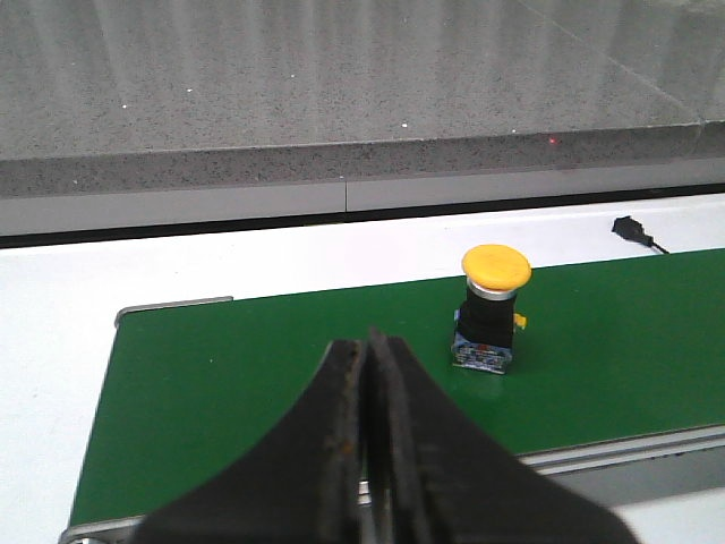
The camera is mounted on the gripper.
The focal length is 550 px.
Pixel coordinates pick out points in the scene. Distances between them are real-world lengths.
**Question:** How much distance lies between the spot at (x=620, y=314) and the spot at (x=402, y=100), point to point? No need to be exact. Tell me briefly.
**Answer:** roughly 346 mm

**Question:** How far does the spot at (x=620, y=314) lie from the point of view of this shot? No need to be exact. Tell me briefly.
**Answer:** It's about 386 mm away.

**Question:** depth of the spot at (x=347, y=371)
No need to be exact. Tell me briefly.
**Answer:** 103 mm from the camera.

**Question:** Need depth of the spot at (x=530, y=422) from the camera. No need to be exact. Tell me briefly.
**Answer:** 315 mm.

**Question:** Estimate the camera's range to the spot at (x=402, y=100). No need to be exact. Tell me briefly.
**Answer:** Roughly 625 mm.

